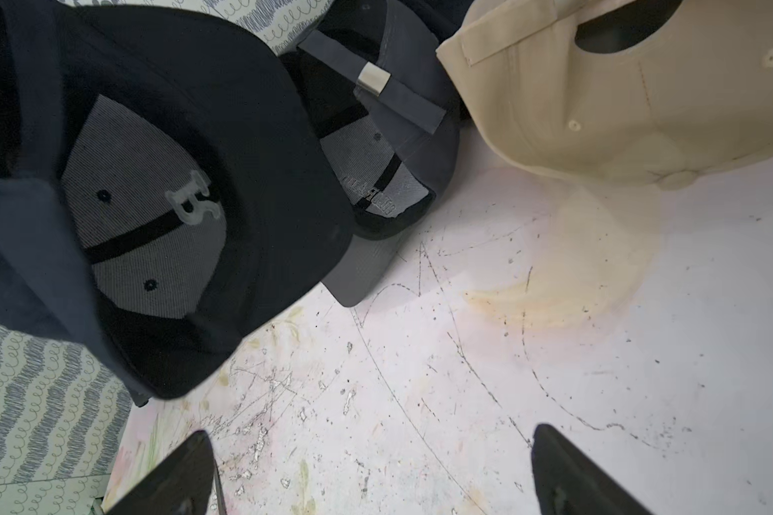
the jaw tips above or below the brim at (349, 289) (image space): below
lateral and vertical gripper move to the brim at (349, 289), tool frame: 0.02 metres to the left, 0.10 metres down
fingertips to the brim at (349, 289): 0.25 metres
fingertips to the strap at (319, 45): 0.26 metres
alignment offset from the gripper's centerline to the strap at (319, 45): 0.04 metres to the left, 0.11 metres up
